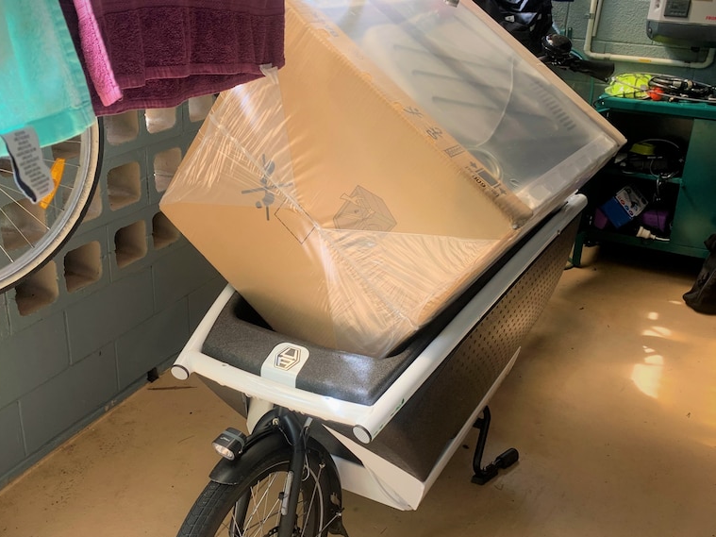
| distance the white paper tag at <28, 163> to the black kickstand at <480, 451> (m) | 1.46 |
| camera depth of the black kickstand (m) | 2.59 |
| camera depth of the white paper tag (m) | 1.48 |
